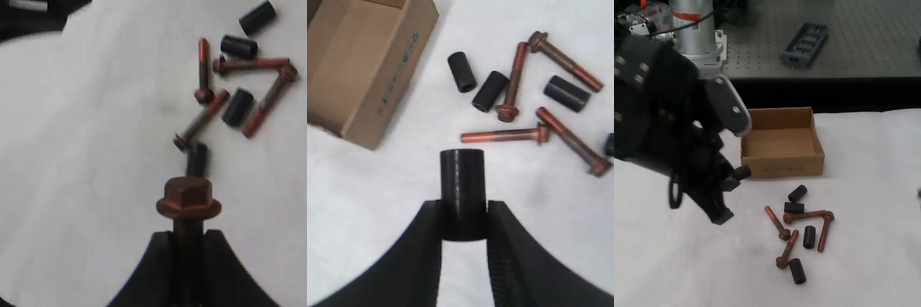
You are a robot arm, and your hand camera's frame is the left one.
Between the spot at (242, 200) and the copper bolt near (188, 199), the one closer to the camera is the copper bolt near (188, 199).
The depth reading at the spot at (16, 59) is 55.4 cm.
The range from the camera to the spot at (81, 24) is 50.4 cm.
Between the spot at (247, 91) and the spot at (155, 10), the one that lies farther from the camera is the spot at (155, 10).
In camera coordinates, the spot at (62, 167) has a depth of 45.5 cm.
